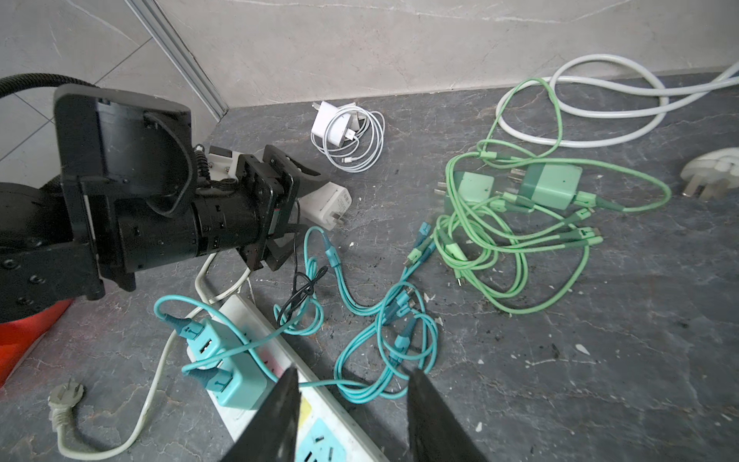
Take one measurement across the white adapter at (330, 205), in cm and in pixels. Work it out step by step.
Real size ≈ 6.3 cm
Edge pixels: (307, 218), (349, 195)
Size in pixels = √((349 − 307)² + (218 − 195)²) = 48 px
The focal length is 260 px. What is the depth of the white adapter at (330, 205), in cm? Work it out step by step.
Depth = focal length × real size / size in pixels = 260 × 6.3 / 48 = 34.1 cm
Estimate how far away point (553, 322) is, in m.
0.223
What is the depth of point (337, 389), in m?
0.248
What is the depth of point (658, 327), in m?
0.200
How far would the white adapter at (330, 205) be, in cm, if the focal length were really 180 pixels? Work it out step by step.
Depth = focal length × real size / size in pixels = 180 × 6.3 / 48 = 23.6 cm
